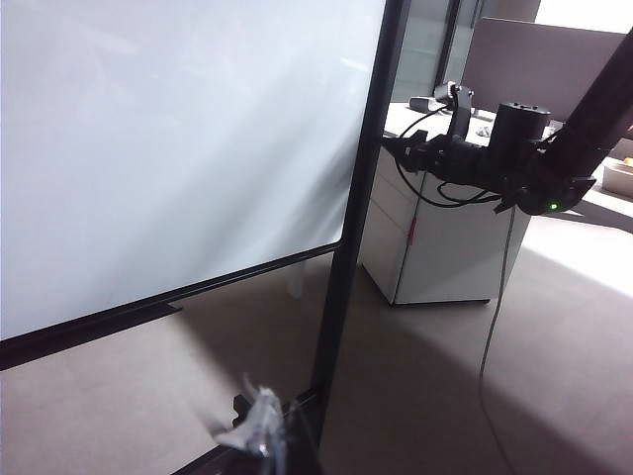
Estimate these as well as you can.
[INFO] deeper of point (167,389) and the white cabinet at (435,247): The white cabinet at (435,247)
